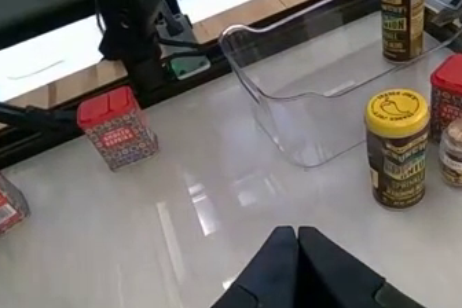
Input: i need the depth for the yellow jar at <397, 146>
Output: 360 millimeters
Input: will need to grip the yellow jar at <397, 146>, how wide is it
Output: 47 millimeters
